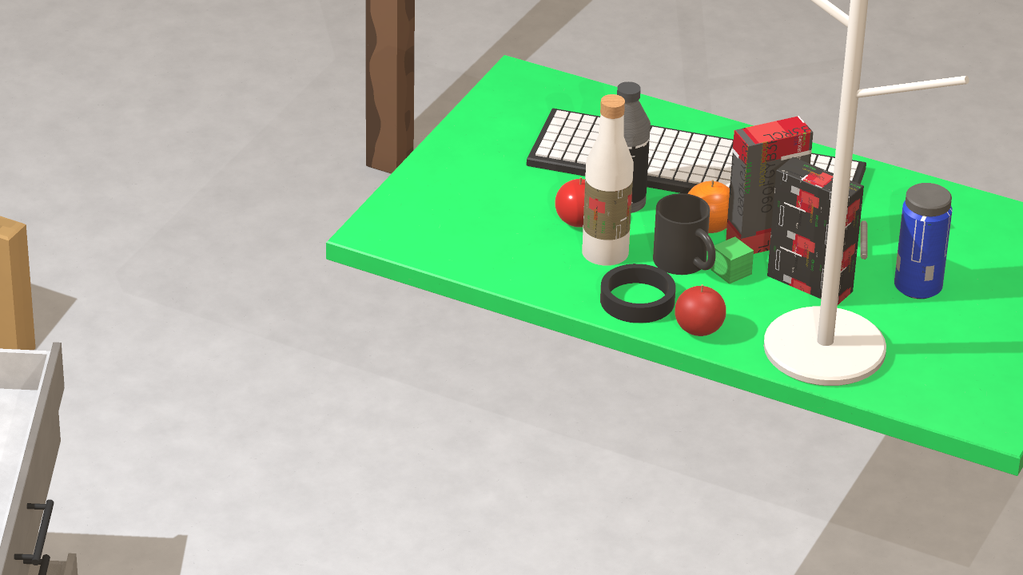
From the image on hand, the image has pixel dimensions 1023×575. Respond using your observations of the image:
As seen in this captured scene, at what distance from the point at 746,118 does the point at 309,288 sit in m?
0.97

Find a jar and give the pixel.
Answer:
[923,240]

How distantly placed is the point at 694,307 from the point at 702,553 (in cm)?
119.0

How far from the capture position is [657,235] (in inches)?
165.52

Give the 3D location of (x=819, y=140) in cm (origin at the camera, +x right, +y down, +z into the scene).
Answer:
(57.2, -27.2, 615.2)

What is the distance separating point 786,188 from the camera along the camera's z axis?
162.41 inches

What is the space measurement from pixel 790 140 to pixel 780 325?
0.790 feet

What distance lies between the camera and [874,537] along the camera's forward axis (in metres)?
5.24

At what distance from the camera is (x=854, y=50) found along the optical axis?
3.83m

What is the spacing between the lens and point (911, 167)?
19.975 ft

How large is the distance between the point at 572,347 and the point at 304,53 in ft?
3.43

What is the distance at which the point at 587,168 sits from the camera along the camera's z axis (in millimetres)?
4162

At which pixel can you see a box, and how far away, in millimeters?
[760,176], 4184 millimeters

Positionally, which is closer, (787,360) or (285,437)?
(787,360)

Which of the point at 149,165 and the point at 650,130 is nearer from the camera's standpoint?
the point at 650,130

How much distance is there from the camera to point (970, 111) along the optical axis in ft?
20.49

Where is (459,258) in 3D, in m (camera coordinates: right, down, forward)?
(-0.067, -0.037, 4.233)

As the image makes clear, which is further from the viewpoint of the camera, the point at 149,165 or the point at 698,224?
the point at 149,165

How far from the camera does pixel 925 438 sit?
3981 millimetres
